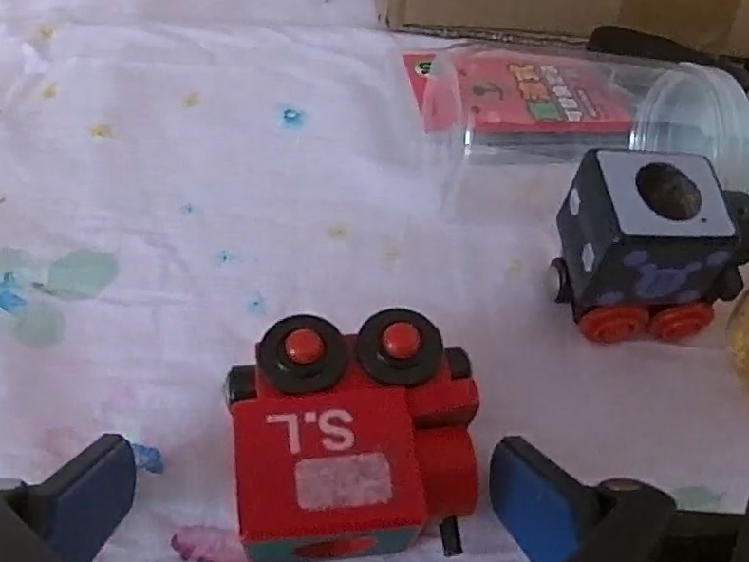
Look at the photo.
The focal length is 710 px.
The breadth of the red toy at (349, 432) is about 4.7cm.
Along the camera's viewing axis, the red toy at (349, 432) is 13.2cm out.
